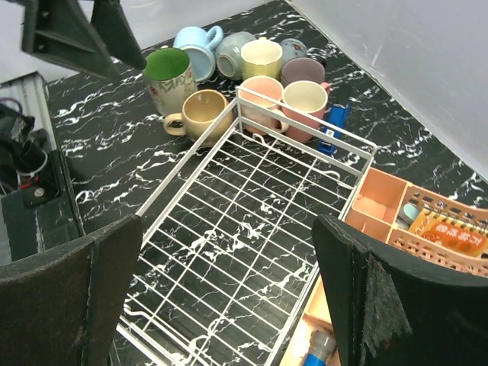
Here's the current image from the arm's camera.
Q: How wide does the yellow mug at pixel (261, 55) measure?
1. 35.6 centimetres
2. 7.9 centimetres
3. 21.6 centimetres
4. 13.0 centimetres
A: 2
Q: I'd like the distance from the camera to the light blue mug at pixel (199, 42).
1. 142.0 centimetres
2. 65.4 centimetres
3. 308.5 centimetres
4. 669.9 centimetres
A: 2
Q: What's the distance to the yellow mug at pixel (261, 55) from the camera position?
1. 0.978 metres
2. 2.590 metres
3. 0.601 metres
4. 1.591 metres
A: 3
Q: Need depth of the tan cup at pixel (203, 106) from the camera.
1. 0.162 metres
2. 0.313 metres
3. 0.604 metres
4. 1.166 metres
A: 3
